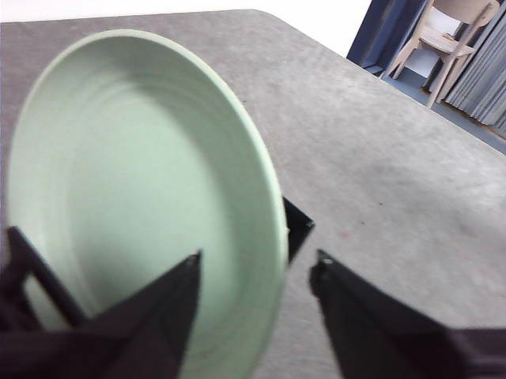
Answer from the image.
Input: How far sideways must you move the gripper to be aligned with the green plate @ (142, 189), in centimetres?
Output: left by 7.3 cm
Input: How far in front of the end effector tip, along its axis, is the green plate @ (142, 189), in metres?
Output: approx. 0.097 m
